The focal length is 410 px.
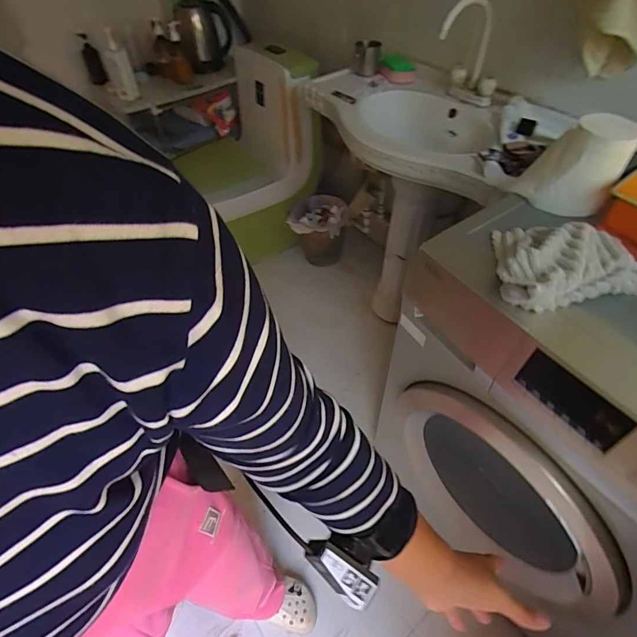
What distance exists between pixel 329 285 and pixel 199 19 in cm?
115.3

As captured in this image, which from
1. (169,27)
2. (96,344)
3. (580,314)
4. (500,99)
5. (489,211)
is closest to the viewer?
(96,344)

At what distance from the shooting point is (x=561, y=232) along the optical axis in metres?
0.591

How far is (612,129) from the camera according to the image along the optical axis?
61.1 centimetres

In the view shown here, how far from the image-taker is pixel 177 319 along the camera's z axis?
17.4 centimetres

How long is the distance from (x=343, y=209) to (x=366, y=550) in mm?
1539

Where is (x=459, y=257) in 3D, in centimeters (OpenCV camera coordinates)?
(22.0, -9.5, 63.8)

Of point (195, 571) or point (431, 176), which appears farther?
point (431, 176)

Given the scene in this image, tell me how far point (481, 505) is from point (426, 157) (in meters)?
0.780

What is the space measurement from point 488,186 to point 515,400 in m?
0.532

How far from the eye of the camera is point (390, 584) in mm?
1082

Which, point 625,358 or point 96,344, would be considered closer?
point 96,344

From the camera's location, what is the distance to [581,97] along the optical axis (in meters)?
1.011

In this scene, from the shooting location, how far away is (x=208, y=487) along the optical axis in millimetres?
496

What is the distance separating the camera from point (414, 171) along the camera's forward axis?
3.202 feet

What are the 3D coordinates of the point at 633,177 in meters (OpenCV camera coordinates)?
(0.480, -0.215, 0.620)

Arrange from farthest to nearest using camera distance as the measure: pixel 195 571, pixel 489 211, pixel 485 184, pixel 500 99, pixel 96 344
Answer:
pixel 500 99 → pixel 485 184 → pixel 489 211 → pixel 195 571 → pixel 96 344

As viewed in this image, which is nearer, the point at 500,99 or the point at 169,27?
the point at 500,99

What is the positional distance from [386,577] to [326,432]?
97.9 cm

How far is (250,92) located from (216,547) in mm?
1613

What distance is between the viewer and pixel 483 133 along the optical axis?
1.111 metres

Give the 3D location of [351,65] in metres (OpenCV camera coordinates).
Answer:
(0.101, -0.779, 1.251)

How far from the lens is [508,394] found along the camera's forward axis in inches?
23.43
